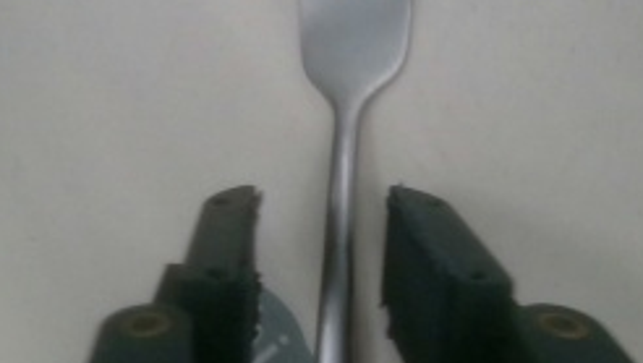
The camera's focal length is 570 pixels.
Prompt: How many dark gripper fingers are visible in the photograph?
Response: There are two dark gripper fingers visible.

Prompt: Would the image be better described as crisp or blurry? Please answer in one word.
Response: Blurry

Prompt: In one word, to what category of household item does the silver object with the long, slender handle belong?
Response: Cutlery

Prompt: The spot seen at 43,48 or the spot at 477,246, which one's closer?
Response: The spot at 477,246

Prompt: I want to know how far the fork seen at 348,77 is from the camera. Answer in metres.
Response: Around 0.122 meters

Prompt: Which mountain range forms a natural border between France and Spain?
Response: The Pyrenees form a natural border between France and Spain.

